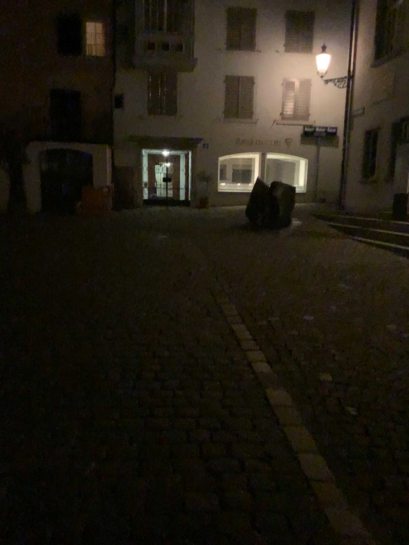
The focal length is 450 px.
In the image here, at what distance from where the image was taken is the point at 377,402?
275 cm

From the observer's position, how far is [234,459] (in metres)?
2.18

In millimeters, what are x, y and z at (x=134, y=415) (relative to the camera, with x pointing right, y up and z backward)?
(-386, -827, -2508)

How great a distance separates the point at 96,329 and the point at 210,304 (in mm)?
1286

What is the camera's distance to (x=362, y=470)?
6.99 ft

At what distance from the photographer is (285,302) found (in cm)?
465

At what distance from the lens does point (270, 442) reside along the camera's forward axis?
2328 millimetres

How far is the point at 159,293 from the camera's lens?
16.2ft

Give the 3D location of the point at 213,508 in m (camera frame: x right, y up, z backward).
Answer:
(0.04, -0.99, -1.85)

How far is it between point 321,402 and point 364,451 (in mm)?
503

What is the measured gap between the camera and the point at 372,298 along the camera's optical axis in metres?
4.77

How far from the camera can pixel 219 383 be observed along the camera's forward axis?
2.94 metres

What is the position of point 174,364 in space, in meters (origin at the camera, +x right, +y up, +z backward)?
(-0.21, -0.69, -3.19)

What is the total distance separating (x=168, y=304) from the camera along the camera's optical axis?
4.58m
